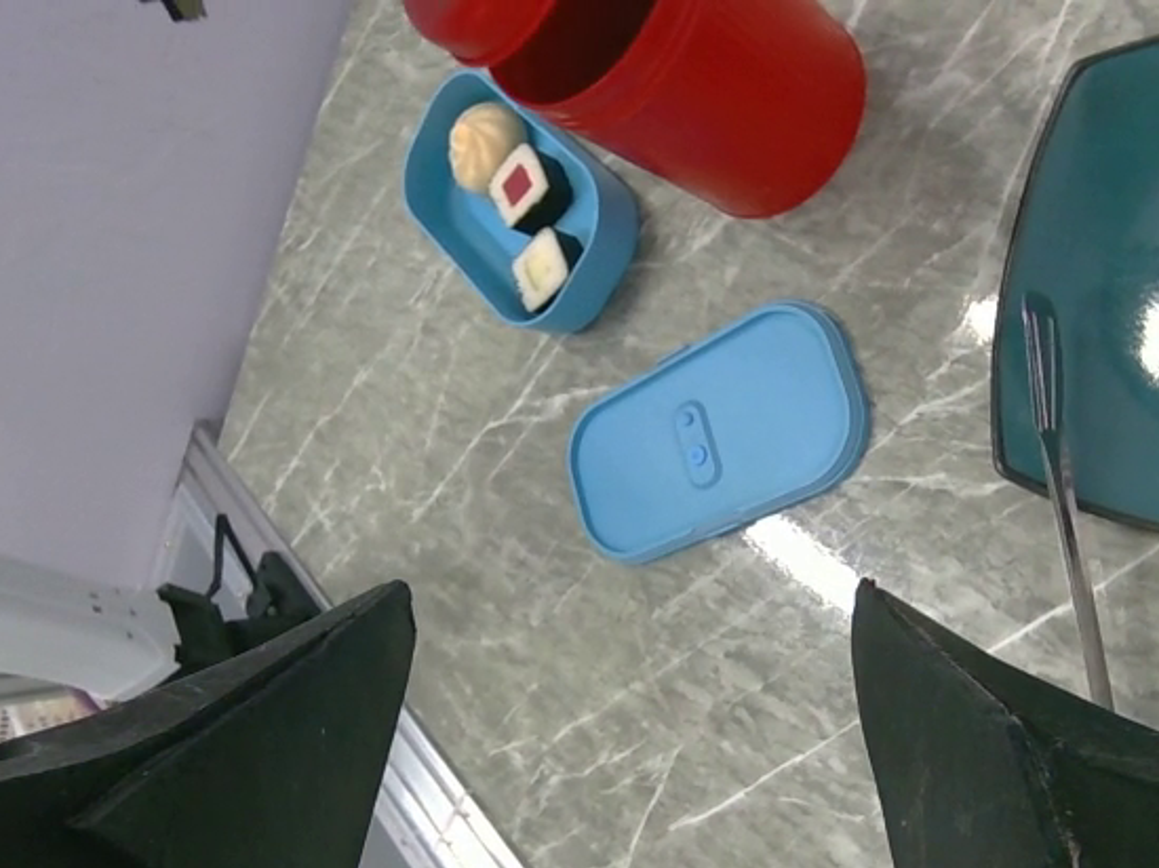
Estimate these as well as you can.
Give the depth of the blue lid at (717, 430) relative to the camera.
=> Around 44.3 cm
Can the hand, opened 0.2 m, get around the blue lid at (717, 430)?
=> Yep
